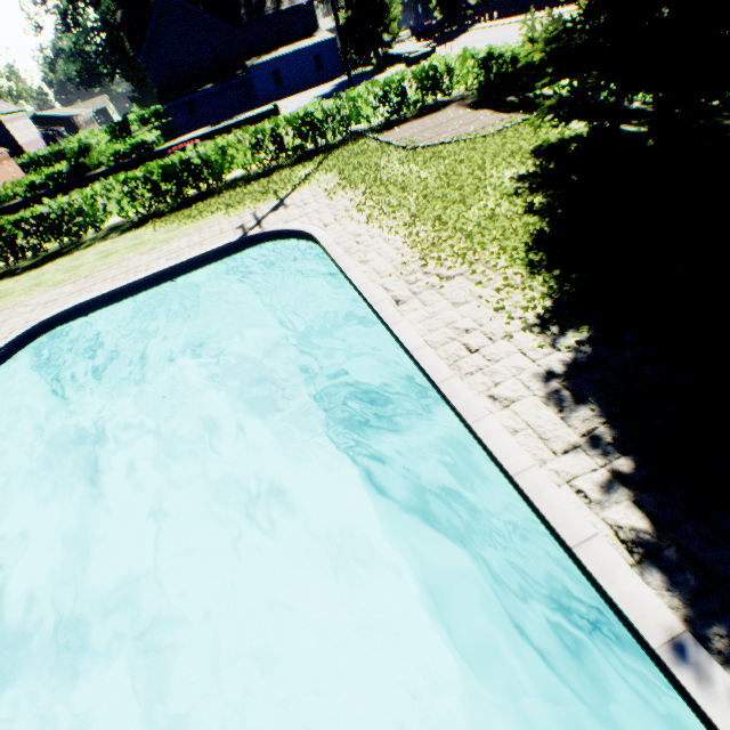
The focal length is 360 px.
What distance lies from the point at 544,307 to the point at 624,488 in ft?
9.93

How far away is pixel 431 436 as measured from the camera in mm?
7492

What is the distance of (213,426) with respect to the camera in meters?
9.92

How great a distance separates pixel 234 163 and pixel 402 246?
12.7m

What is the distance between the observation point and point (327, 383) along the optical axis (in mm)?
9953

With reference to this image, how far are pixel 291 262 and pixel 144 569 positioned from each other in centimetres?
922

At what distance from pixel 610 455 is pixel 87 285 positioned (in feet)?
49.1

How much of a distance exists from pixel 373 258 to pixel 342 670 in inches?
300

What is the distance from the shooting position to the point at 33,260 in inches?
650

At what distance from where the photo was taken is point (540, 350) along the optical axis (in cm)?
527

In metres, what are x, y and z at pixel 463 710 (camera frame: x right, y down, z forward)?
(1.23, 4.29, 4.54)

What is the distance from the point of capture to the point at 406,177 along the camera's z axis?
11.8m

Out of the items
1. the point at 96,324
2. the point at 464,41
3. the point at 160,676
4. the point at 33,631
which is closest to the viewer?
the point at 160,676

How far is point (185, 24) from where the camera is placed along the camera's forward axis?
39000 millimetres

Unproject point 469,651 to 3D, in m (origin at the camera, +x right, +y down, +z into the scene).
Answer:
(1.41, 3.88, 4.94)

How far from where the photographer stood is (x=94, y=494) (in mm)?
9188

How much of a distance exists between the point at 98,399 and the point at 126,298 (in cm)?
386

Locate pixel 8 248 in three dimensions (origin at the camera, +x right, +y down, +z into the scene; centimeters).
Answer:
(-1538, -504, 1575)

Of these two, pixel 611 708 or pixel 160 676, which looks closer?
pixel 611 708

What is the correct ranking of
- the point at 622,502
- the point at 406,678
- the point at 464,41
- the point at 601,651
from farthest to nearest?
the point at 464,41
the point at 406,678
the point at 601,651
the point at 622,502

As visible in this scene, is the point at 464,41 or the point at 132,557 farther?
the point at 464,41

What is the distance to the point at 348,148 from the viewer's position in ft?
54.6

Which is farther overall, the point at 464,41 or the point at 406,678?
the point at 464,41
